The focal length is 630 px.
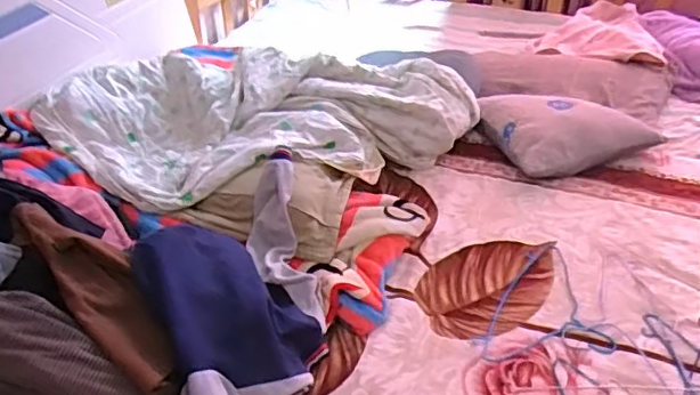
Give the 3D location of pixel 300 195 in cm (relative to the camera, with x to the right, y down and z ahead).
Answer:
(-11.4, -0.4, 145.3)

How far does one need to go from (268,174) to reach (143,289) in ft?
1.354

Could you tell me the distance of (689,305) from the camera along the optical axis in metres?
1.316

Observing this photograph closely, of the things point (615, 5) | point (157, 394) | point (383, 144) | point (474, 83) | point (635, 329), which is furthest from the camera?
point (615, 5)

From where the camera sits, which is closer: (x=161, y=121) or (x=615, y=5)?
(x=161, y=121)

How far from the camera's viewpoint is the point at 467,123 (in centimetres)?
175.5

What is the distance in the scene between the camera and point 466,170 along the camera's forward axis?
68.24 inches

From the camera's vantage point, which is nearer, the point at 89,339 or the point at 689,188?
the point at 89,339

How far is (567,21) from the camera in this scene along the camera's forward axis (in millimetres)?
2529

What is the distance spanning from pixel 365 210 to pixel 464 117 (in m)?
0.489

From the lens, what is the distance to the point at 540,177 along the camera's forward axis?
1664 millimetres

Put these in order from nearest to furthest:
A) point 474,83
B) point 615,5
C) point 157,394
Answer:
point 157,394 < point 474,83 < point 615,5

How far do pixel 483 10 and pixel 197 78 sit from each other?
5.015 ft

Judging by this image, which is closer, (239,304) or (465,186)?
(239,304)

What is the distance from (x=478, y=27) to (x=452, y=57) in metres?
0.478

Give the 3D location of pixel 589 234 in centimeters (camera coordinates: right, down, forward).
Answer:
(56.9, 8.8, 150.5)

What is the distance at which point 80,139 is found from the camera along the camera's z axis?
61.34 inches

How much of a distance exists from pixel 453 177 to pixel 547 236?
12.46 inches

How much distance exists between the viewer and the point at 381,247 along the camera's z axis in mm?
1412

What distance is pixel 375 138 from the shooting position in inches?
64.76

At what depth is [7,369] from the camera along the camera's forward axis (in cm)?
100.1

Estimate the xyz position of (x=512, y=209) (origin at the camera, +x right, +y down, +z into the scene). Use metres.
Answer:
(0.406, 0.030, 1.586)

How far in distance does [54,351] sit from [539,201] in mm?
1151
